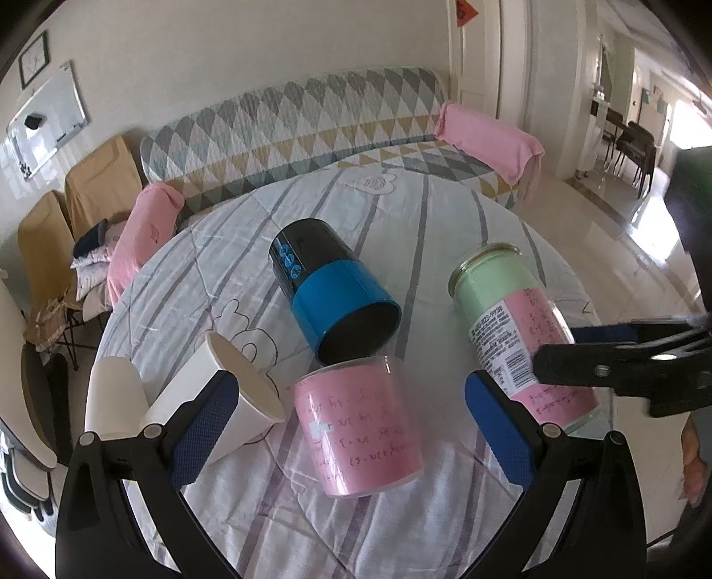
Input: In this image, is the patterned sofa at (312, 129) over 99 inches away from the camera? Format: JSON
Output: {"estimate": false}
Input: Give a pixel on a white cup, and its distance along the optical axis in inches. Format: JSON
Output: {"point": [191, 375], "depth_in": 5.2}
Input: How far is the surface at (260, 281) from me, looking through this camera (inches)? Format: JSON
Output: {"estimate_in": 10.2}
